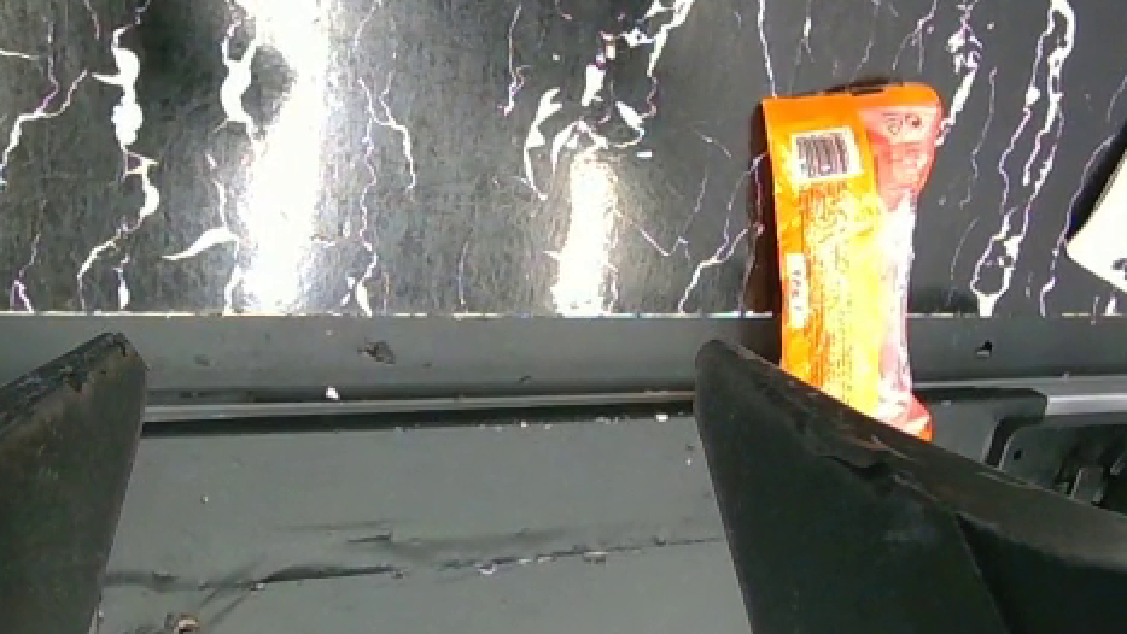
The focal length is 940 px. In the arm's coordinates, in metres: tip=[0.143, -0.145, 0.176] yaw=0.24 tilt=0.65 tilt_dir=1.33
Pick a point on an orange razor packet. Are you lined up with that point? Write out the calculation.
Orange razor packet: pixel (850, 153)
Spot straight below the gripper: (256, 152)
Gap right in the image ≈ 0.220 m
Gap up in the image ≈ -0.009 m
Image right, in the arm's axes = (cos(yaw), sin(yaw)) = (cos(0.24), sin(0.24)) = (0.971, 0.238)
Image up, in the arm's axes = (-sin(yaw), cos(yaw)) = (-0.238, 0.971)
Move = gap right × image right + gap up × image up = 0.220 × (0.971, 0.238) + (-0.009) × (-0.238, 0.971) = (0.216, 0.044) m
Target = tip + move = (0.143, -0.145) + (0.216, 0.044) = (0.359, -0.101) m
Distance to move = √(0.216² + 0.044²) = 0.220 m
Lined up (within 0.02 m)? 0.220 ≥ 0.02, so no
